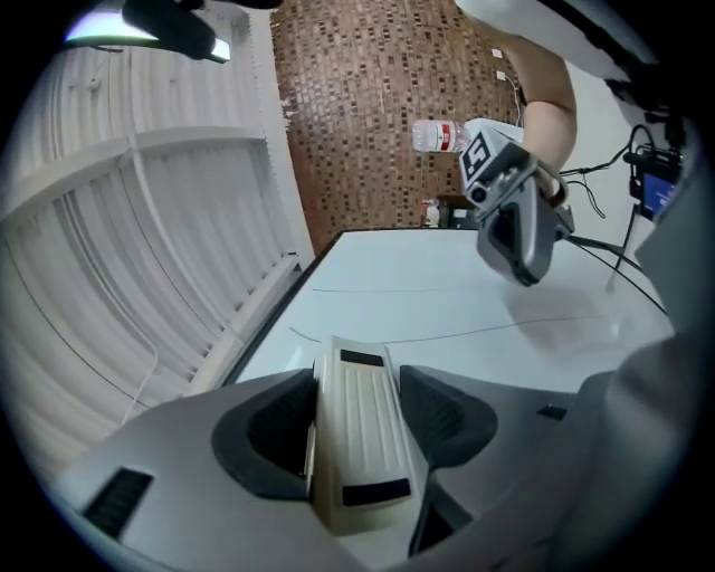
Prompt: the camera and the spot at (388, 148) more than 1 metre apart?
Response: Yes.

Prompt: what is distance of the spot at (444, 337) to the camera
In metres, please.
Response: Approx. 0.193 metres.

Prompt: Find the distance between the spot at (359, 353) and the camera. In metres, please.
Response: Approx. 0.113 metres.

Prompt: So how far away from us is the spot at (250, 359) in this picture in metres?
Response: Approx. 0.188 metres.

